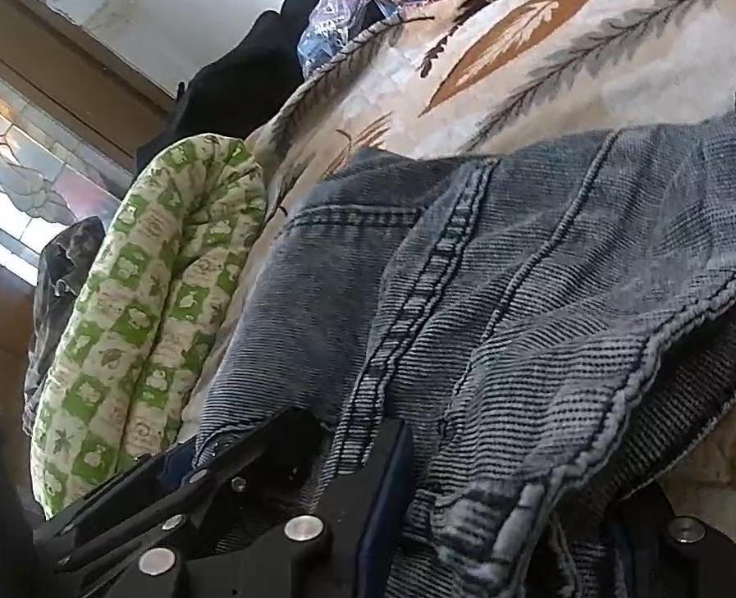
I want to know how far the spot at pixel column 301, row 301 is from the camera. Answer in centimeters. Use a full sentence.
The camera sees the spot at pixel column 301, row 301 at a depth of 19.7 centimeters.
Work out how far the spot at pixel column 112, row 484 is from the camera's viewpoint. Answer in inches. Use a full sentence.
The range from the camera to the spot at pixel column 112, row 484 is 7.4 inches.
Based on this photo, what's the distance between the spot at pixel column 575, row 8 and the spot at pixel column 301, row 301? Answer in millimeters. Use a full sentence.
The real-world distance between the spot at pixel column 575, row 8 and the spot at pixel column 301, row 301 is approximately 320 millimeters.
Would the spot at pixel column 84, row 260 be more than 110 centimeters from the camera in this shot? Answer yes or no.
No
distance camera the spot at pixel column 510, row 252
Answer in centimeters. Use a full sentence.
The distance between the lens and the spot at pixel column 510, row 252 is 13.5 centimeters.
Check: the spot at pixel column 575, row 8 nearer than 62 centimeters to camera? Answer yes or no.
Yes
